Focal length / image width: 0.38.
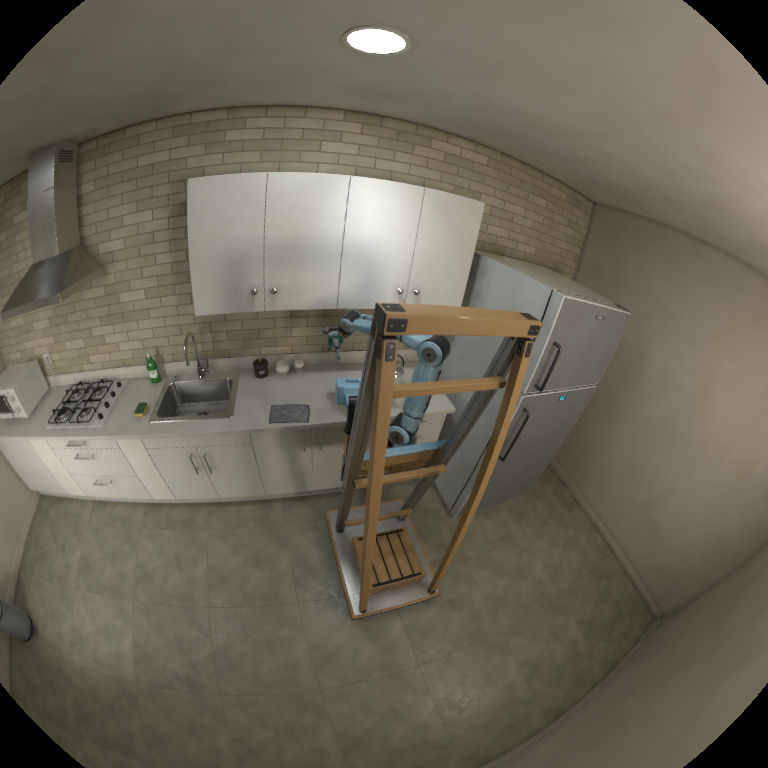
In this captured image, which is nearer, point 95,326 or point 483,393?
point 483,393

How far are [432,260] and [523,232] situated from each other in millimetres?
1013

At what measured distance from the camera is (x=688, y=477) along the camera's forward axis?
3.985ft

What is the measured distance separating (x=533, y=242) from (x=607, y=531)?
2.574 metres

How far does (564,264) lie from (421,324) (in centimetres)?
230.3

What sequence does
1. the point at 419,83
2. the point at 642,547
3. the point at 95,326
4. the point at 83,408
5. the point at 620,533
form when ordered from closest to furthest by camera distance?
the point at 419,83 → the point at 83,408 → the point at 95,326 → the point at 642,547 → the point at 620,533

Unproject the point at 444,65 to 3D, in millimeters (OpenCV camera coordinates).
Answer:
(194, -1021, 522)

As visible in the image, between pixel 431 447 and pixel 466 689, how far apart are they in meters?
1.550

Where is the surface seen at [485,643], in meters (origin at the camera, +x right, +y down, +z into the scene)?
(0.635, 1.624, 1.248)

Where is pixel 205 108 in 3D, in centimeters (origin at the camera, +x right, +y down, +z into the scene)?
(-91.5, -141.3, 81.7)

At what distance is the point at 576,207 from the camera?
177.3 cm

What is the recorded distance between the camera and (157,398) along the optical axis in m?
1.426

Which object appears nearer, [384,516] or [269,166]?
[269,166]

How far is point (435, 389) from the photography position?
0.779m

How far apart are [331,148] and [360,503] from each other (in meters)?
2.339

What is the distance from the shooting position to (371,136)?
3.958ft

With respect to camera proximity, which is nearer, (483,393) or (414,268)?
(483,393)

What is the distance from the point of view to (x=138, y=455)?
1315 mm

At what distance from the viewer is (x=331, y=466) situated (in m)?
1.845

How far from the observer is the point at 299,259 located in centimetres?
121.7

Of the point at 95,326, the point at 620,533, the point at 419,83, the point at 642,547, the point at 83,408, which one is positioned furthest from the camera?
the point at 620,533

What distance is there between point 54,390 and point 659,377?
15.059ft

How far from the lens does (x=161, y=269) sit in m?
1.263
